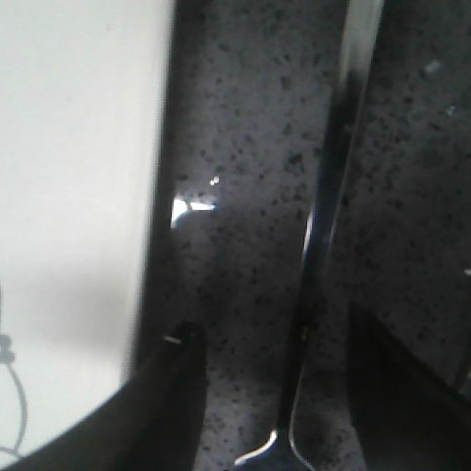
Query: After going 0.031 m forward, am I still short of the shiny silver fork?
Result: No
Query: To line the tool tip up with the shiny silver fork, do you move up or down in the image?
Result: Down
